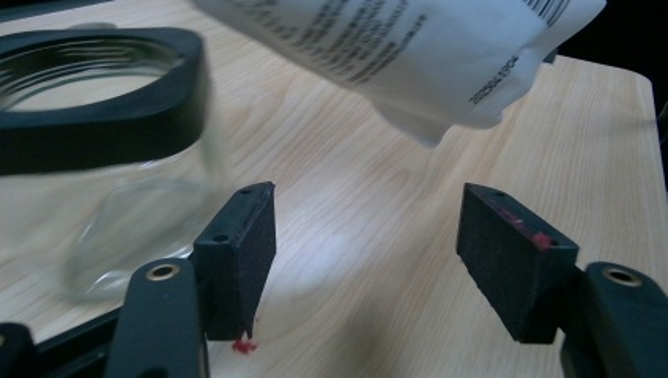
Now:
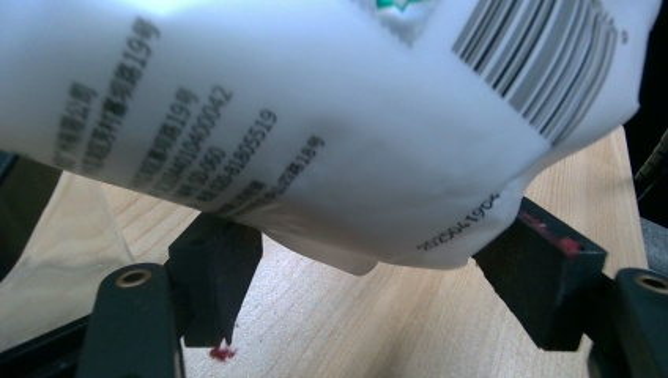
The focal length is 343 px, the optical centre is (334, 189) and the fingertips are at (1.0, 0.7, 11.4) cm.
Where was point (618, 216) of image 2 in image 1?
[640, 155]
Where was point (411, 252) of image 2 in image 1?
[466, 106]
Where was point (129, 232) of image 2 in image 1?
[234, 157]
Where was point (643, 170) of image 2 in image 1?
[666, 112]
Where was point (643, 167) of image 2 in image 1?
[666, 109]
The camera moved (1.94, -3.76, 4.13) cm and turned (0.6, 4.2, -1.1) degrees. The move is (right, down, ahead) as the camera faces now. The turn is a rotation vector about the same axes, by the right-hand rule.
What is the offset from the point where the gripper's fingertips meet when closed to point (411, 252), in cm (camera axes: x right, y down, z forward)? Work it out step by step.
Same point in image 1: (466, 106)
Lens distortion: small
Without the rotation = (466, 106) rotated by (-0.6, -4.2, 1.1) degrees = (439, 114)
Disparity in y = 114 - 252 = -138 px
Pixels from centre = 114 - 189 = -75 px
Depth = (focal length * move down - pixels from centre * move ahead) / disparity = (343 * (-3.76) - (-75) * 4.13) / (-138) = (-1289.68 - (-309.75)) / (-138) = -979.93 / (-138) = 7.1 cm
Right of the camera = (x - centre x) * depth / focal length = (411 - 334) * 7.1 / 343 = 1.6 cm
Down from the camera = (y - centre y) * depth / focal length = (252 - 189) * 7.1 / 343 = 1.3 cm
Offset = (right, down, depth) - fingertips = (1.6, 1.3, 7.1) - (1.0, 0.7, 11.4) = (0.6, 0.6, -4.3) cm
Would the fingertips close on that exact spot? maybe
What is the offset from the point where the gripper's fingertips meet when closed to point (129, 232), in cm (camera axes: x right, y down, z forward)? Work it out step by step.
Same point in image 1: (234, 157)
Lens distortion: small
Without the rotation = (234, 157) rotated by (-0.6, -4.2, 1.1) degrees = (207, 158)
Disparity in x = 207 - 129 = 78 px
Pixels from centre = 207 - 334 = -127 px
Depth = (focal length * move right - pixels from centre * move ahead) / disparity = (343 * 1.94 - (-127) * 4.13) / 78 = (665.42 - (-524.51)) / 78 = 1189.93 / 78 = 15.3 cm
Right of the camera = (x - centre x) * depth / focal length = (129 - 334) * 15.3 / 343 = -9.1 cm
Down from the camera = (y - centre y) * depth / focal length = (232 - 189) * 15.3 / 343 = 1.9 cm
Offset = (right, down, depth) - fingertips = (-9.1, 1.9, 15.3) - (1.0, 0.7, 11.4) = (-10.1, 1.2, 3.9) cm
Would the fingertips close on that exact spot? no
